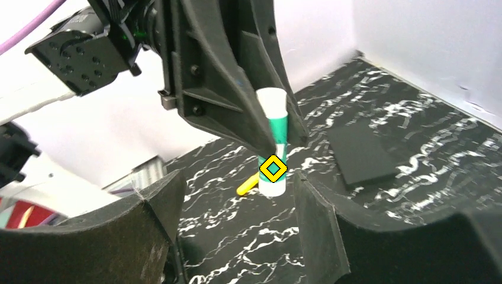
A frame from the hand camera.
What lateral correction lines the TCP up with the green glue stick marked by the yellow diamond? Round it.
The lateral offset of the green glue stick marked by the yellow diamond from the gripper fingertips is 0.02 m right.
